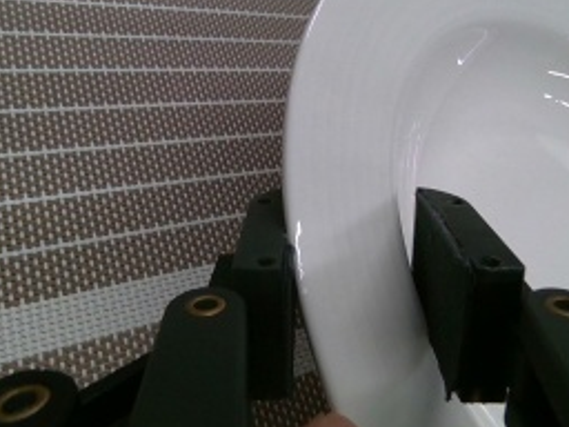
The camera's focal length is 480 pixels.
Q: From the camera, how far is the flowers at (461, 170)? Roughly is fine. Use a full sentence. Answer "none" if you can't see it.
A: none
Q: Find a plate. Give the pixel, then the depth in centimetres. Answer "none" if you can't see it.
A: (510, 81), 16 cm
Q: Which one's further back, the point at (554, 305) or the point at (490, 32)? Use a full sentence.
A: Comparing the point at (554, 305) with the point at (490, 32), the object at greater depth is the point at (490, 32).
